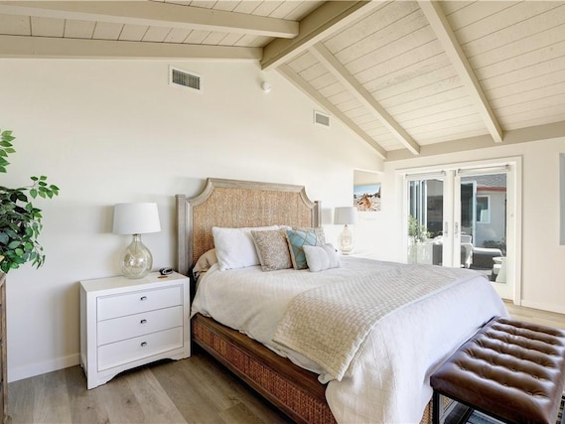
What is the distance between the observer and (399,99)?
385cm

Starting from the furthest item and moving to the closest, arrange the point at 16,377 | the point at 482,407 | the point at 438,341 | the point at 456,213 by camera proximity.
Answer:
the point at 456,213 → the point at 16,377 → the point at 438,341 → the point at 482,407

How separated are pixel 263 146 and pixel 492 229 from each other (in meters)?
3.51

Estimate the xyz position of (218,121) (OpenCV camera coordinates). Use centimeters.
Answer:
(-68, -97, 337)

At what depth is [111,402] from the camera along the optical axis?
203 cm

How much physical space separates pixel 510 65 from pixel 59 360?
475cm

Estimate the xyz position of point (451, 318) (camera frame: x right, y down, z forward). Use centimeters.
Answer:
(100, 63, 180)

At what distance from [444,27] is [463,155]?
7.54 ft

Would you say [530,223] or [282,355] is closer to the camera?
[282,355]

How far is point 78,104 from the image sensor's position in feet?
8.41

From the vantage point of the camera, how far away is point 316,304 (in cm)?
170

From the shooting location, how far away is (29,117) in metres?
2.37

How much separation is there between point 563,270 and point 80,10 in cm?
528

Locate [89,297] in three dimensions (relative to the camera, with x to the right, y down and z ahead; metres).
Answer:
(-1.33, 0.59, 2.20)

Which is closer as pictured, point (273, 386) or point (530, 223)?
point (273, 386)

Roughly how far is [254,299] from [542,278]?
3.82 m

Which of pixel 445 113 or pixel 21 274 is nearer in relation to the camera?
pixel 21 274

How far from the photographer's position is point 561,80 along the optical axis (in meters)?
2.97

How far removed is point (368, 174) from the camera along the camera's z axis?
563 centimetres

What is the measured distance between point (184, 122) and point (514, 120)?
390 cm

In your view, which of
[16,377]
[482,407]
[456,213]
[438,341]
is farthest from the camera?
[456,213]

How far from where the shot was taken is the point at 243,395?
2073 millimetres

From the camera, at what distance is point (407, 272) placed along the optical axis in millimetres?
2482
